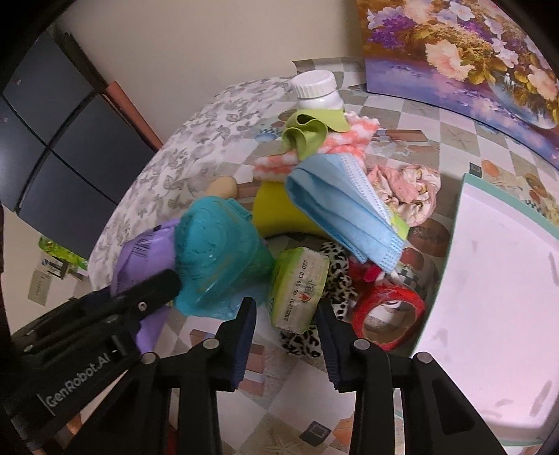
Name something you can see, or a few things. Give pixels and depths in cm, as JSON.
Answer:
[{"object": "pink-white cloth", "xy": [351, 139], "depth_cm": 18.0}, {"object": "green tissue pack", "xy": [299, 288], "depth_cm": 11.7}, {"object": "white bottle", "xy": [316, 91], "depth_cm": 18.3}, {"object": "blue face mask", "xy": [346, 212], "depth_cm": 12.4}, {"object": "red tape roll", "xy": [388, 310], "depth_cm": 16.4}, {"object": "leopard scrunchie", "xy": [336, 277], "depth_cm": 14.5}]

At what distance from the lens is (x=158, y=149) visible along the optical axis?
125.0 centimetres

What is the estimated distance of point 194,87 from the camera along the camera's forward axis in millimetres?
637

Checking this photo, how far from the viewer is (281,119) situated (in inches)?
13.24

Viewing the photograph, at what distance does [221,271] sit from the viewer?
0.434ft

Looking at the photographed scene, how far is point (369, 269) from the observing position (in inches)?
5.79

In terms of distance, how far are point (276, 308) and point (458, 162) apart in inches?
11.00

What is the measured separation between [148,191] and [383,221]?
0.46 meters

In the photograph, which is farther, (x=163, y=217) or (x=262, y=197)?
(x=163, y=217)

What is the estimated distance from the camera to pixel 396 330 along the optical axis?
0.504 feet

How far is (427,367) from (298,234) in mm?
181

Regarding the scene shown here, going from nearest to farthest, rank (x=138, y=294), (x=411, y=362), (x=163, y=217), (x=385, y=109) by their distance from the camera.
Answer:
(x=411, y=362) < (x=138, y=294) < (x=385, y=109) < (x=163, y=217)

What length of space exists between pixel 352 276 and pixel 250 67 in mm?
656

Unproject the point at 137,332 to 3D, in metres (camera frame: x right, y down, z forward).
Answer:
(-0.070, 0.041, 0.080)

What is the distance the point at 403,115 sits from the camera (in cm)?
25.3

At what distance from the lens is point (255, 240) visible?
0.457 feet

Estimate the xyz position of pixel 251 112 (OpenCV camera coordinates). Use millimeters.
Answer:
(-67, -282, 387)

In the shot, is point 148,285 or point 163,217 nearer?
point 148,285
